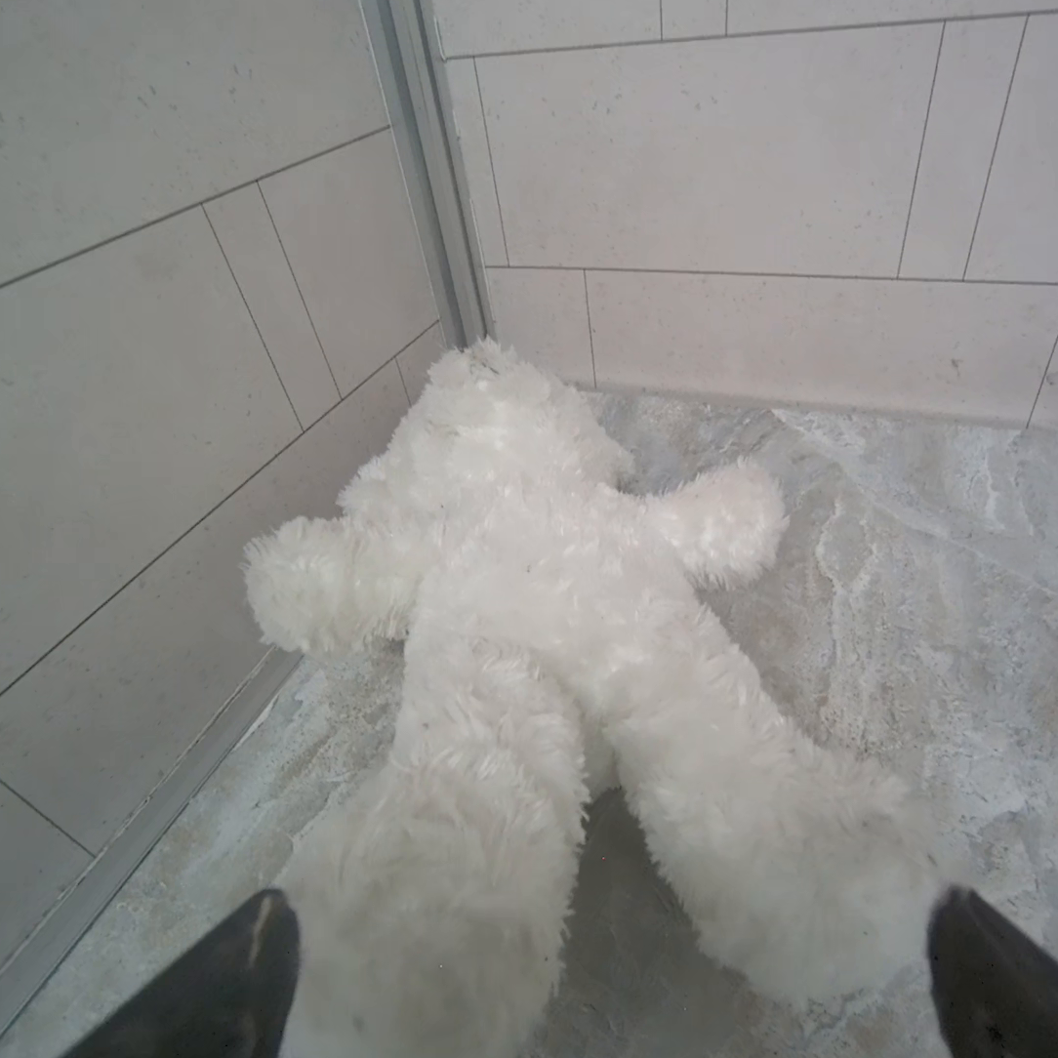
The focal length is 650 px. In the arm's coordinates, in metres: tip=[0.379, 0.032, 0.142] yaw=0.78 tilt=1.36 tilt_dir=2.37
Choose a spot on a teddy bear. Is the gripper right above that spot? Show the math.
Teddy bear: at (546, 632)
Where the gripper would land: below the picture
Gap right in the picture ≈ -0.024 m
Gap up in the picture ≈ 0.115 m
Picture right, in the arm's axes = (cos(yaw), sin(yaw)) = (cos(0.78), sin(0.78)) = (0.711, 0.703)
Picture up, in the arm's axes = (-sin(yaw), cos(yaw)) = (-0.703, 0.711)
Move = gap right * picture right + gap up * picture up = -0.024 * (0.711, 0.703) + 0.115 * (-0.703, 0.711) = (-0.098, 0.065) m
Goal = tip + move = (0.379, 0.032) + (-0.098, 0.065) = (0.281, 0.097) m
Length of the move = sqrt((-0.098)^2 + 0.065^2) = 0.118 m
Lined up (within 0.02 m)? 0.118 >= 0.02, so no
